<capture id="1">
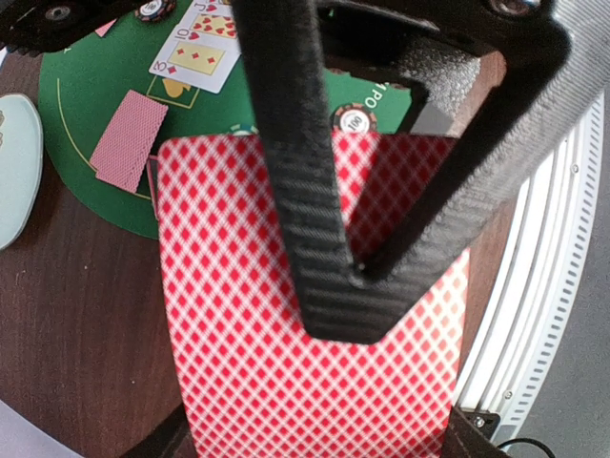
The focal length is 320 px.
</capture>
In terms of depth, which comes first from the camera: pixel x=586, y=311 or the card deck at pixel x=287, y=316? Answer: card deck at pixel x=287, y=316
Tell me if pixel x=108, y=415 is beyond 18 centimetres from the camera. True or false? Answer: true
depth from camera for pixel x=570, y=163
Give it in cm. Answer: 28.6
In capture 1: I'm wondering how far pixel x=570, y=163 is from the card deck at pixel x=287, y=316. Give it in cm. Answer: 39.5
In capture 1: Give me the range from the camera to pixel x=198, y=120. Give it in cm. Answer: 27.6
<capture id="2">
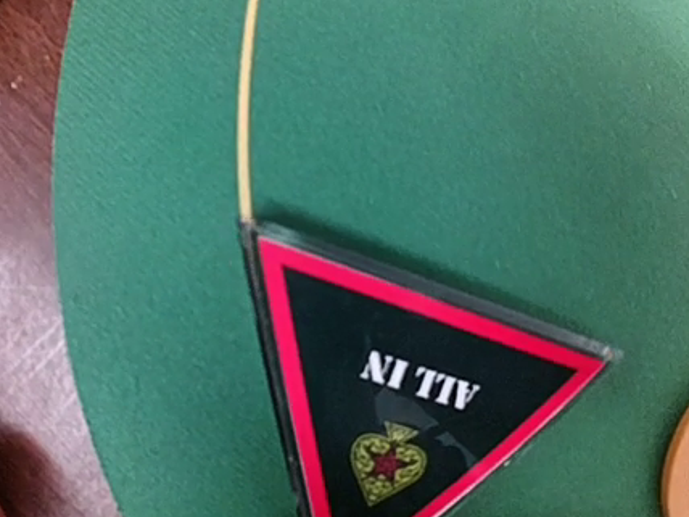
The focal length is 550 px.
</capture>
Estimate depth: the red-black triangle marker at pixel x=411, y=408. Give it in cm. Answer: 8.4
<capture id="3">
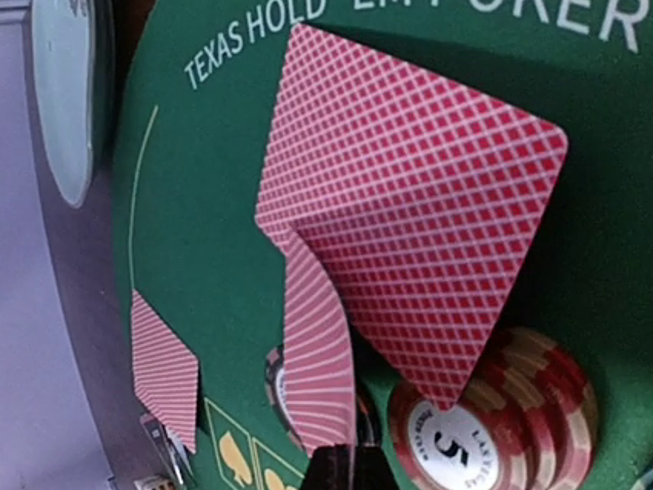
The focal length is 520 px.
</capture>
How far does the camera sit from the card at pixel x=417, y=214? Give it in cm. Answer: 10.7
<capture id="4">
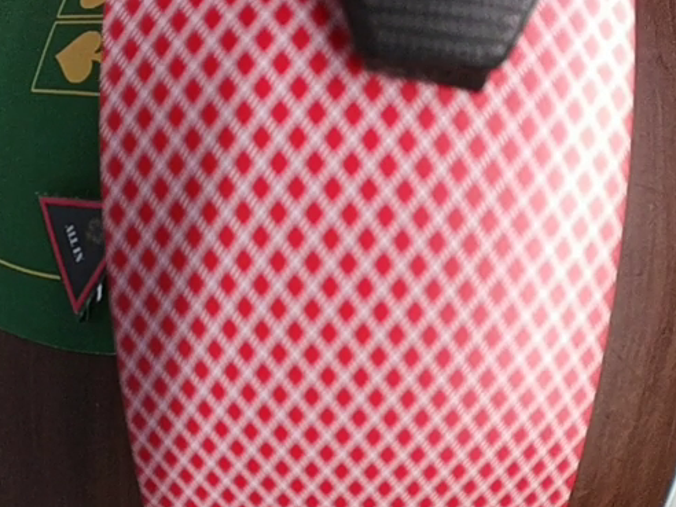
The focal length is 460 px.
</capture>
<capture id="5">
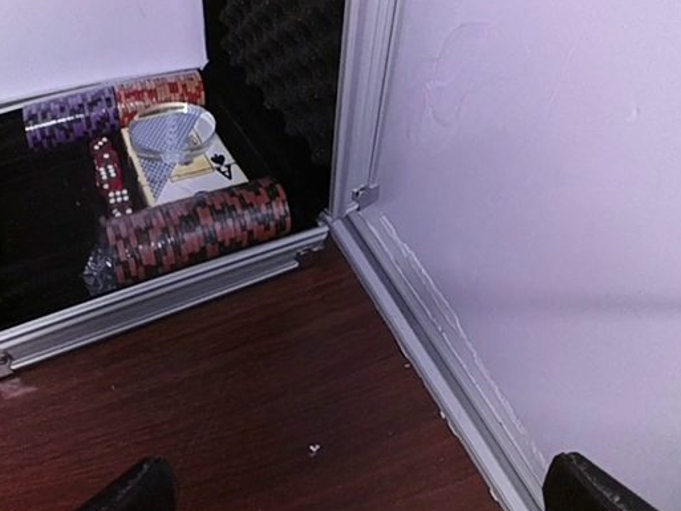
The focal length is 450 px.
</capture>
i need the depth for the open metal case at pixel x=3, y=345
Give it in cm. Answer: 16.7
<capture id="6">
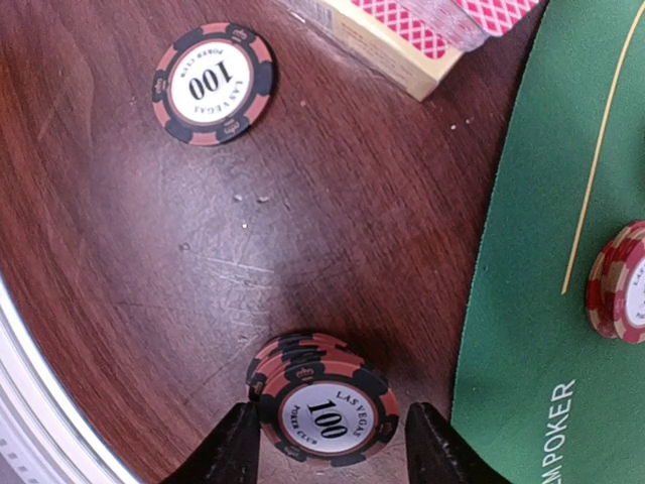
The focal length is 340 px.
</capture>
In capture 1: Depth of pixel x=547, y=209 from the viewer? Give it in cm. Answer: 29.0
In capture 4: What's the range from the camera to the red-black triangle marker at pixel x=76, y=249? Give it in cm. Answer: 19.5
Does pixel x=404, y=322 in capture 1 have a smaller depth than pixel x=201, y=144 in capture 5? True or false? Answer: true
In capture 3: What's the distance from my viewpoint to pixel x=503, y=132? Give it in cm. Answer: 8.7
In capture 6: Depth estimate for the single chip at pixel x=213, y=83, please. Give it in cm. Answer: 9.1
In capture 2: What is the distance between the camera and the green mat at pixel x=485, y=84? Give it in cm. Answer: 9.4
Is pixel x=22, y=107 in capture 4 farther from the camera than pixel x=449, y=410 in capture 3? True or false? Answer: true
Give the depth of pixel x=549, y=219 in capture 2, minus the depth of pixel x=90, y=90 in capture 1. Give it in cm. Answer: -17.5
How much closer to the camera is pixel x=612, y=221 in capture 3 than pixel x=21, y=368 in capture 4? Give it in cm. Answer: 12.7
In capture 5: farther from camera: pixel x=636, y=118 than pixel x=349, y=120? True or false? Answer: false
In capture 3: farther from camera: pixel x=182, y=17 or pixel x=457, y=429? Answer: pixel x=182, y=17
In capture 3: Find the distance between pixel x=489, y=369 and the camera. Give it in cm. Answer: 10.0
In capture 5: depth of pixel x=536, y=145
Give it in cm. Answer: 19.9
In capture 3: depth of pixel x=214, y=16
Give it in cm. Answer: 16.7
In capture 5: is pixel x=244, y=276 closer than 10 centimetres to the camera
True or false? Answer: false
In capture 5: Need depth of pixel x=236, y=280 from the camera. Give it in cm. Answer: 24.1
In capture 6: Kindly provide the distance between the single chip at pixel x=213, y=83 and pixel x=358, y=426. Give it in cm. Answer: 10.7
